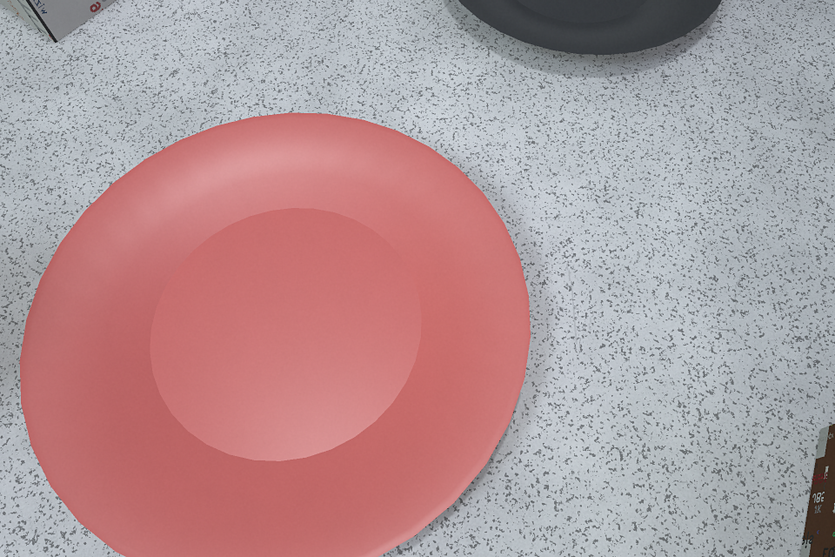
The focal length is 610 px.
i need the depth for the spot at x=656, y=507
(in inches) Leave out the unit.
8.7

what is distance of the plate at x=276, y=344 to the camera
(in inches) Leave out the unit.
9.7

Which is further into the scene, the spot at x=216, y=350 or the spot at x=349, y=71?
spot at x=349, y=71

